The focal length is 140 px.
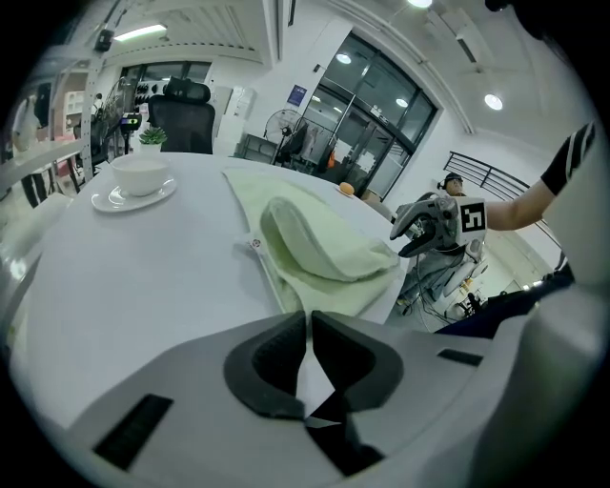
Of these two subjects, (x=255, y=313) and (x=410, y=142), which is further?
(x=410, y=142)

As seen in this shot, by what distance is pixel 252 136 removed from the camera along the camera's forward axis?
8.590ft

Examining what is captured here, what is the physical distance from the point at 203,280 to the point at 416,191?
5699 mm

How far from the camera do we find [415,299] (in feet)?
4.456

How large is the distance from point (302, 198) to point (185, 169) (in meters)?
0.315

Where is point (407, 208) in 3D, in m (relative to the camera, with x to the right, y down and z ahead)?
(0.211, -0.071, 0.257)

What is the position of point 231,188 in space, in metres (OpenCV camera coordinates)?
(-0.163, -0.120, 0.285)

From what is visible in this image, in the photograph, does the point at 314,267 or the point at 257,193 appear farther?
the point at 257,193

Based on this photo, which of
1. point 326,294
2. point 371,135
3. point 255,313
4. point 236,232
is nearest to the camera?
point 255,313

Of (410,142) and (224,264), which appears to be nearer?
(224,264)

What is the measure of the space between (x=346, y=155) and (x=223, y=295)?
4.304 m

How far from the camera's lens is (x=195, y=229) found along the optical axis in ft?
0.525

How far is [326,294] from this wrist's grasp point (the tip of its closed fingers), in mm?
52

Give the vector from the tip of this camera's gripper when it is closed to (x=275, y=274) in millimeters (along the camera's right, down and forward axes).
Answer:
(-40, -19, 45)

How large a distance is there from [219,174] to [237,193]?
0.119 metres

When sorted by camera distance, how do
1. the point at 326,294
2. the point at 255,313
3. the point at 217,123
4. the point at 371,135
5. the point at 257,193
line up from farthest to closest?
the point at 371,135 → the point at 217,123 → the point at 257,193 → the point at 326,294 → the point at 255,313

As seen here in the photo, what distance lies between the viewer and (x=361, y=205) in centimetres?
77.1

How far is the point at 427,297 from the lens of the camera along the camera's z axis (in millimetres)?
1837

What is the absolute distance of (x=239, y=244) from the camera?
0.170 m

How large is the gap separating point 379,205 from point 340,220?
2.815 feet

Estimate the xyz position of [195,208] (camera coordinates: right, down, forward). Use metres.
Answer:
(-0.169, -0.053, 0.188)

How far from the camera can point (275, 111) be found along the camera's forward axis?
2.407 meters

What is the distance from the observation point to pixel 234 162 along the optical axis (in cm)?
45.0

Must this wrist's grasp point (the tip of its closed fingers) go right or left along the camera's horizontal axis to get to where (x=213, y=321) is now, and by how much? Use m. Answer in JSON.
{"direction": "left", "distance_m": 0.081}

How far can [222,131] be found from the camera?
2.194 metres

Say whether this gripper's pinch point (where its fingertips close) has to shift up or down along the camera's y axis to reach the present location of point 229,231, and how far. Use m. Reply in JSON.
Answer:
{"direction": "up", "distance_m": 0.069}

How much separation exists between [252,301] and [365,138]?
4553 mm
